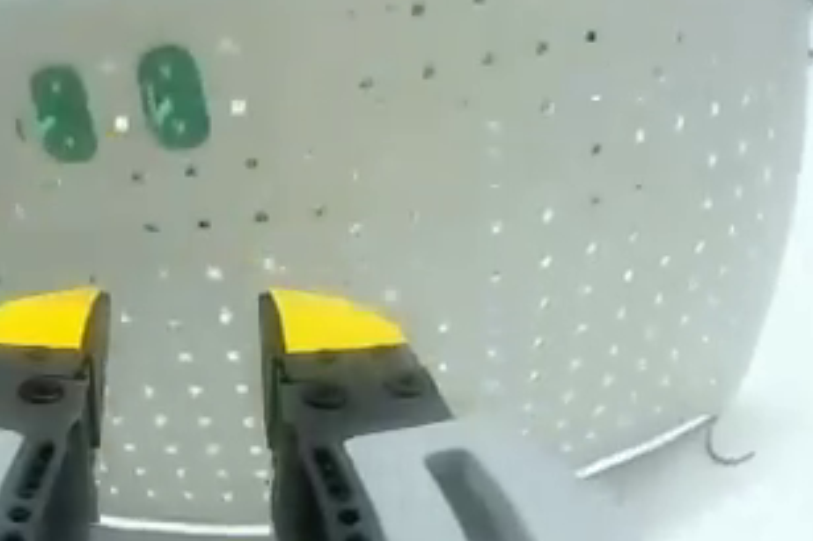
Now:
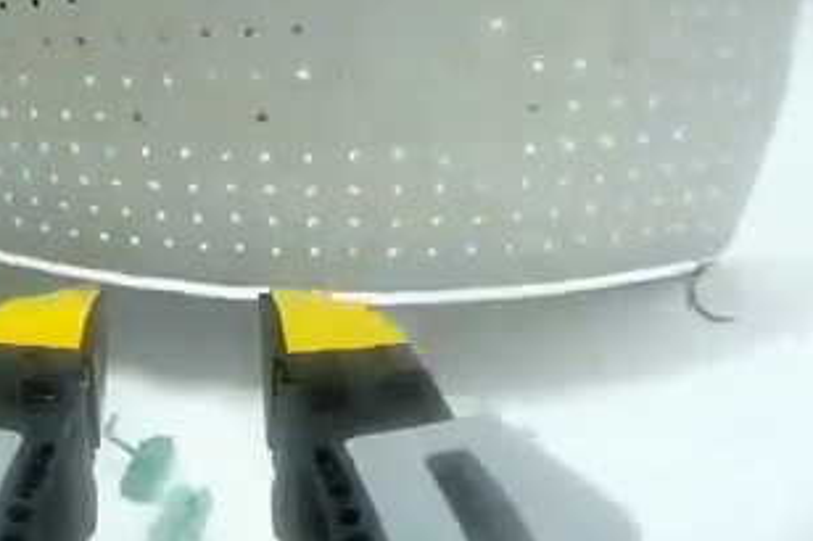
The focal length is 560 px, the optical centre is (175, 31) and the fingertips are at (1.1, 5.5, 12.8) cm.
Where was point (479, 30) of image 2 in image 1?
[472, 245]
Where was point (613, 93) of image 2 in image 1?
[626, 268]
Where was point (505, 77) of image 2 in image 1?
[508, 279]
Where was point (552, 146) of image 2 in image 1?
[564, 332]
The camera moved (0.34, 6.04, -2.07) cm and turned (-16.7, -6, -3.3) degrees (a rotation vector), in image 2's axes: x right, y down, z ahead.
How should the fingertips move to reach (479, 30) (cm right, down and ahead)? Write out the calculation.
Same point in image 1: (472, 245)
Lens distortion: too large to triangulate
Depth by eye ≈ 24.9 cm
Right of the camera ≈ 15.1 cm
Down from the camera ≈ 0.0 cm
Offset = (right, down, depth) - fingertips = (15.1, 0.0, 24.9) - (1.1, 5.5, 12.8) = (14.0, -5.5, 12.1) cm
Would the fingertips close on that exact spot? no
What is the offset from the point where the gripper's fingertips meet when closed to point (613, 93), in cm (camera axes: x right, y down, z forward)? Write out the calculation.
Same point in image 1: (626, 268)
Lens distortion: too large to triangulate
Depth by eye ≈ 23.2 cm
Right of the camera ≈ 23.6 cm
Down from the camera ≈ 3.4 cm
Offset = (right, down, depth) - fingertips = (23.6, 3.4, 23.2) - (1.1, 5.5, 12.8) = (22.5, -2.1, 10.4) cm
Would the fingertips close on that exact spot? no
